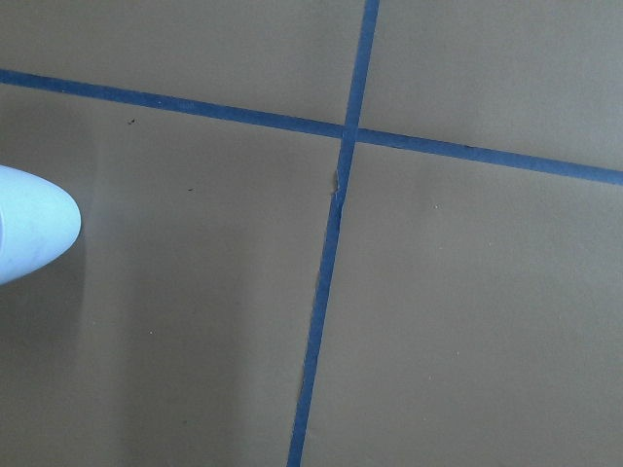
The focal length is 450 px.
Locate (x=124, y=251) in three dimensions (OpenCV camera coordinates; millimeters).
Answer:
(-142, 15, 338)

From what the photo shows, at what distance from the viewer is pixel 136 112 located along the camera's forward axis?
0.332 meters

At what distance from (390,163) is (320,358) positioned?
6.18 inches

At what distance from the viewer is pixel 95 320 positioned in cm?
34.1

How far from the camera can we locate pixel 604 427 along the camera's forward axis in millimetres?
351

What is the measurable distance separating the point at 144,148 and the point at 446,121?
225mm

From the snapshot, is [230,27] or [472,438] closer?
[230,27]

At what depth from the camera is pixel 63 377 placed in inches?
13.49

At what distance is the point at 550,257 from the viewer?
1.121 ft

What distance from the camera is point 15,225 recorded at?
9.51 inches

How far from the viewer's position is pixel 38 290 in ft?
1.111

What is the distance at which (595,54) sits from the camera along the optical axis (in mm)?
333

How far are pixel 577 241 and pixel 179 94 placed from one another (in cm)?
31.8

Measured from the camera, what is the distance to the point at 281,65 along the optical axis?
33.1cm

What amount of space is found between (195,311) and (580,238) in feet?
0.976

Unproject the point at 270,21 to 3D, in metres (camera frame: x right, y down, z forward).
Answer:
(-0.031, -0.154, 0.329)

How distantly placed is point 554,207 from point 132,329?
1.088 ft

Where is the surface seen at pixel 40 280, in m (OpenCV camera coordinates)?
(-0.205, 0.037, 0.338)

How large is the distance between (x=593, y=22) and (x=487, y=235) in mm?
175
